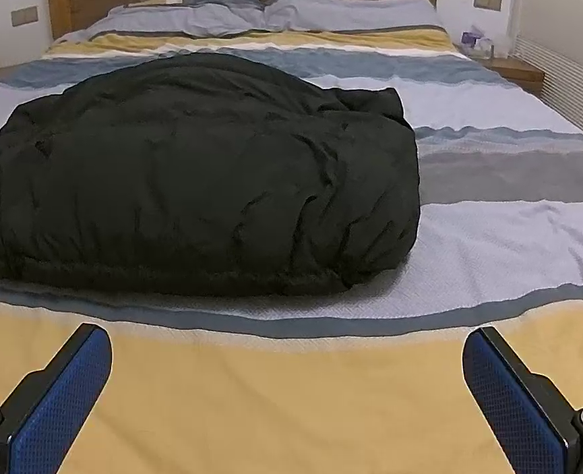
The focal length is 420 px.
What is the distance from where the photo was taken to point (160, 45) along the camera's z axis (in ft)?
4.18

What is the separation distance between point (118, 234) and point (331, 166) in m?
0.20

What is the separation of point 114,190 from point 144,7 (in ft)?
4.85

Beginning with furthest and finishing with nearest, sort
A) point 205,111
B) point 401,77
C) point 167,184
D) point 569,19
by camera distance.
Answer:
point 569,19, point 401,77, point 205,111, point 167,184

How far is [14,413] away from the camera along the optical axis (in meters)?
0.07

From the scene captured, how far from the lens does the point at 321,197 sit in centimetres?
36.1

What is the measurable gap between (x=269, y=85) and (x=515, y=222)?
14.27 inches

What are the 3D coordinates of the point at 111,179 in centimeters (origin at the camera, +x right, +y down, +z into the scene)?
(-16.6, -5.1, 35.4)

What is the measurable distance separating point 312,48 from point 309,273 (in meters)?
1.04

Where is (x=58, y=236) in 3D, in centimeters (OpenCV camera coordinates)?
(-22.0, 0.3, 34.8)

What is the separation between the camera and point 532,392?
0.08 metres

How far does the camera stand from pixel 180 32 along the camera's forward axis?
1368mm

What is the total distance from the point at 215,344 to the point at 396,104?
392 millimetres

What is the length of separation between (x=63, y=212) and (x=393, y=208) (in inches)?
12.16

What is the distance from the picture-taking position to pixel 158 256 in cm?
35.1

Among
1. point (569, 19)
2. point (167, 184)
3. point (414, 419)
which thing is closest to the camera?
point (414, 419)

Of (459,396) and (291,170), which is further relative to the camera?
(291,170)

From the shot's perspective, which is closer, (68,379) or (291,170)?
(68,379)

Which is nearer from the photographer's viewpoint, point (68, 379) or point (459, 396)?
point (68, 379)

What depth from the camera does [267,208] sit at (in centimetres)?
35.4

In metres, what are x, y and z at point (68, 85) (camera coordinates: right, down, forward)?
(-0.612, -0.405, 0.959)

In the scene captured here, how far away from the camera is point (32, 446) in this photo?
0.06m

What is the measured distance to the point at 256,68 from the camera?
504 millimetres
